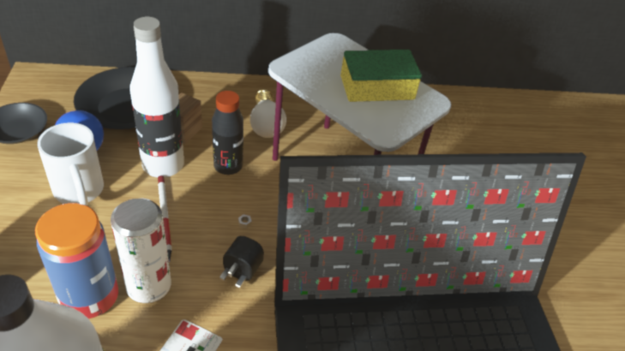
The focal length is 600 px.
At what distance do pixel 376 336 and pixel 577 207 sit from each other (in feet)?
1.282

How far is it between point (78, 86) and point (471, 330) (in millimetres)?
705

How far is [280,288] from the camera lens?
27.40 inches

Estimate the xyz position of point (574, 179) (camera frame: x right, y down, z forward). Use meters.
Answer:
(0.286, 0.004, 0.666)

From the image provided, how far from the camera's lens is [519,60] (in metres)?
1.032

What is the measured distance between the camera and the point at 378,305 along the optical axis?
724 mm

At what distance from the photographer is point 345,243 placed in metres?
0.672

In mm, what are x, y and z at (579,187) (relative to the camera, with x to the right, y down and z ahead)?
(399, 19, 915)

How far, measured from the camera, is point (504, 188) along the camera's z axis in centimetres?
66.0

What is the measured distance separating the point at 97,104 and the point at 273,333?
481 mm

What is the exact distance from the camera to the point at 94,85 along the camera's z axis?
95.4 centimetres

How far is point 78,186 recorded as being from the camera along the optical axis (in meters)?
0.738

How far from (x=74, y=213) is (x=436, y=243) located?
396 mm

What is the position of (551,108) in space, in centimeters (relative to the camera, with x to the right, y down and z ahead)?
(41.0, -11.5, 104.6)

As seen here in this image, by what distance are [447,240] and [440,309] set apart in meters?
0.095

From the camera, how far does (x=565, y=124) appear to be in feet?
3.341

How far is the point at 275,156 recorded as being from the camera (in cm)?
88.8

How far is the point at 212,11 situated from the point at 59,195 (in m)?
0.369
